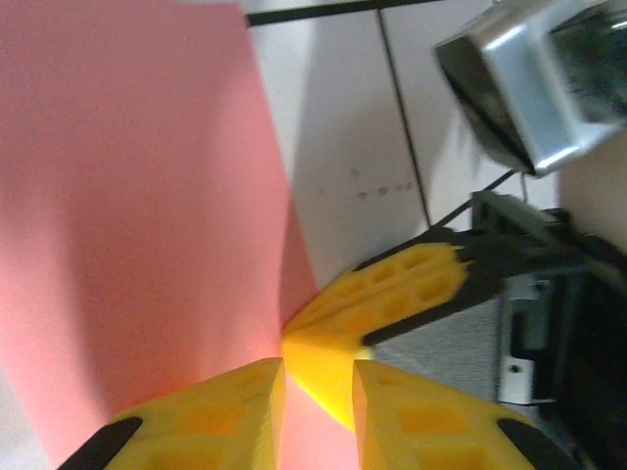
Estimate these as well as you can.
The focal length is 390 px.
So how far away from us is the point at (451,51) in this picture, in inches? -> 4.2
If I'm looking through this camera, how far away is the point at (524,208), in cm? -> 13.3
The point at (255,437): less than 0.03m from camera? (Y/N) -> N
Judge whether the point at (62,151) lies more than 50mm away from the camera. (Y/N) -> Y
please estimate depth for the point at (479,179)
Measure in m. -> 0.209
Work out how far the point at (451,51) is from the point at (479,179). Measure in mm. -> 116
